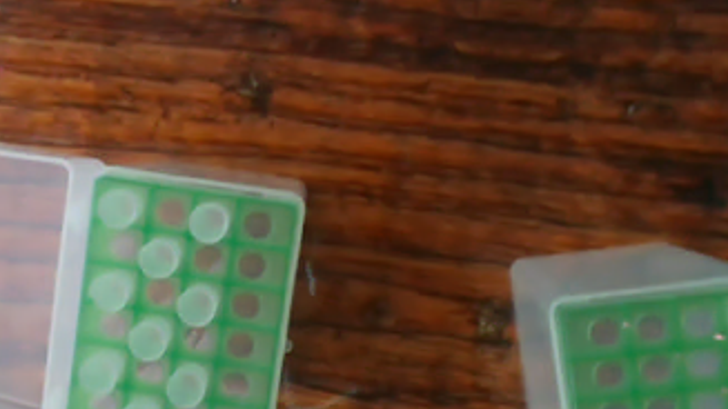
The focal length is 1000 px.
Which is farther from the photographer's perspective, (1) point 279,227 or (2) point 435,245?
(2) point 435,245

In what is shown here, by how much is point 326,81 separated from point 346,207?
2.67 inches

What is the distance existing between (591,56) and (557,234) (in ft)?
0.304

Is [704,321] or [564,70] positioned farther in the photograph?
[564,70]

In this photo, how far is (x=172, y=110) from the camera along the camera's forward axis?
528 mm

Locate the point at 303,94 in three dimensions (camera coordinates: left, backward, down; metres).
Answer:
(0.032, -0.529, -0.058)

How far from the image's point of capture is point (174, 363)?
1.319 ft

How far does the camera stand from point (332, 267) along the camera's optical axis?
0.538 metres

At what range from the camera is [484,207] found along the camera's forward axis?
21.14 inches

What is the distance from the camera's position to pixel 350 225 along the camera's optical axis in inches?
21.12

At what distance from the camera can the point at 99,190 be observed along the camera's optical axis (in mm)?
395

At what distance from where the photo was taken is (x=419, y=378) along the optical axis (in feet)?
1.788

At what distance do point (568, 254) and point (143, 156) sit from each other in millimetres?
230

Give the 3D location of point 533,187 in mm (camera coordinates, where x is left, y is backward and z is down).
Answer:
(-87, -536, -9)

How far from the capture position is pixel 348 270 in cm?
53.9

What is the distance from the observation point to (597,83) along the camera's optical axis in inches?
20.94

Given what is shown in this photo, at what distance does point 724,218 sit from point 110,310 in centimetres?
32.1

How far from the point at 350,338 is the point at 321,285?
0.108 feet

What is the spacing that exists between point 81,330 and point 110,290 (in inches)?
0.86

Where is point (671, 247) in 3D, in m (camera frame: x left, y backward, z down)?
(-0.150, -0.515, 0.022)
